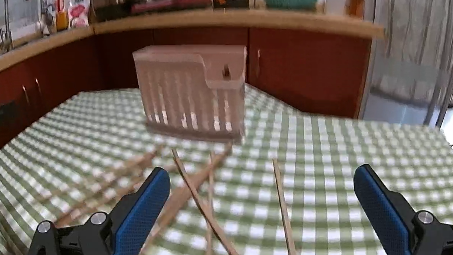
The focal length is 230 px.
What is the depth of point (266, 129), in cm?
41.8
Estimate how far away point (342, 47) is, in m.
0.633
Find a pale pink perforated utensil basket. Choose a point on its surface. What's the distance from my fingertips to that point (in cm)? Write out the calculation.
Where the fingertips would meet: at (262, 169), depth ≈ 12.9 cm
Pale pink perforated utensil basket: at (191, 88), depth ≈ 32.9 cm
Forward = object depth - fingertip depth = 32.9 - 12.9 = 20.0 cm
Right of the fingertips ≈ -10.4 cm
Down from the fingertips ≈ -6.4 cm
Total distance = sqrt(forward^2 + right^2 + down^2) = sqrt(20.0^2 + (-10.4)^2 + (-6.4)^2) = 23.4 cm
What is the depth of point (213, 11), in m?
0.749
